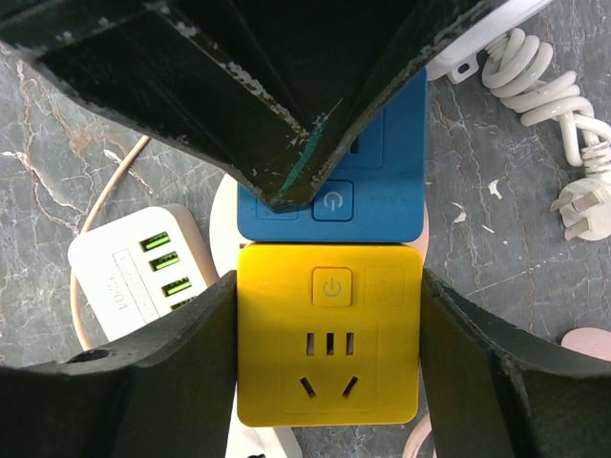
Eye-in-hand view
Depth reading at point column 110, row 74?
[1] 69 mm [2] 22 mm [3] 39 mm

1

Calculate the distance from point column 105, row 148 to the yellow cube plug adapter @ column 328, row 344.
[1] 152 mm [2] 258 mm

1

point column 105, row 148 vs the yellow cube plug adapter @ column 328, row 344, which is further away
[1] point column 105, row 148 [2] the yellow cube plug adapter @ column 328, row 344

1

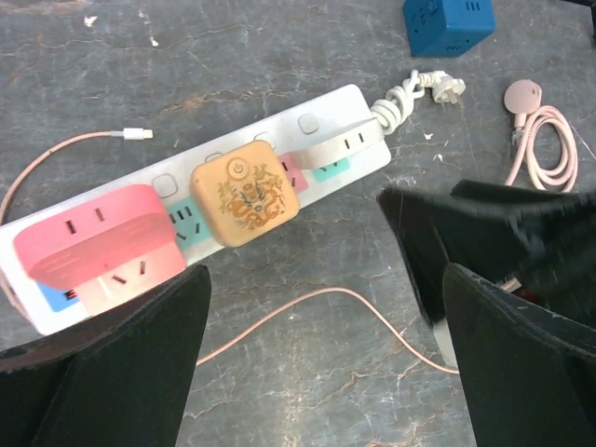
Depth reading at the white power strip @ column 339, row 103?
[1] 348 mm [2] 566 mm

1

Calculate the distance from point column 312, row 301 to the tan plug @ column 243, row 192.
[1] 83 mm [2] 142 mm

2

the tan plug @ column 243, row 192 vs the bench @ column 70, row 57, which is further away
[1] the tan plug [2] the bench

2

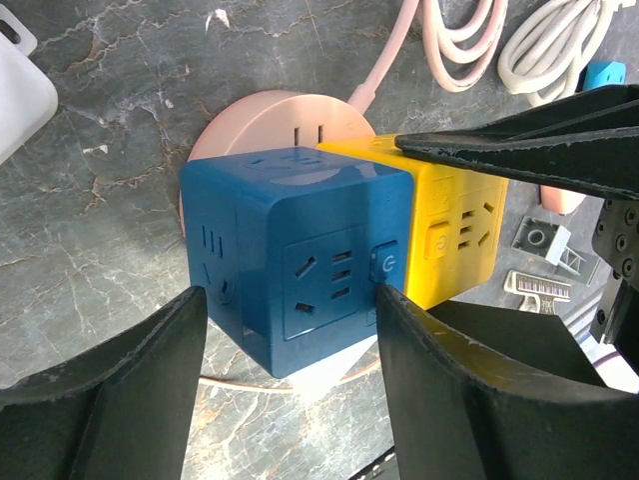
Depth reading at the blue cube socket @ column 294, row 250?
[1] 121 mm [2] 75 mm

1

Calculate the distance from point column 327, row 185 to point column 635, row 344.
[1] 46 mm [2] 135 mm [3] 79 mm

2

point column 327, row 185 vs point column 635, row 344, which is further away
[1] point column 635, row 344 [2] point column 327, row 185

1

